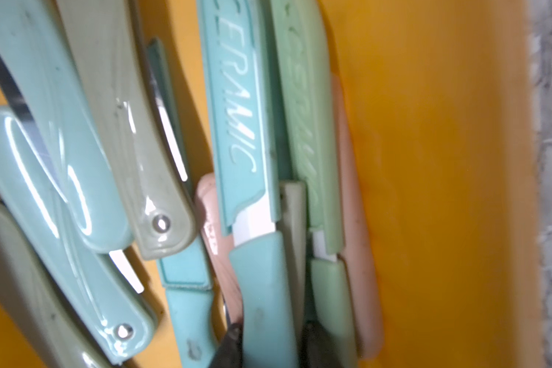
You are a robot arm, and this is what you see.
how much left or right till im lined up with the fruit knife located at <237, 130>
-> 0.9 centimeters left
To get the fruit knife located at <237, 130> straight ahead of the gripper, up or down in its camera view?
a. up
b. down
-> a
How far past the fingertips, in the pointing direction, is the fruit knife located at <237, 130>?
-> 0.9 centimeters
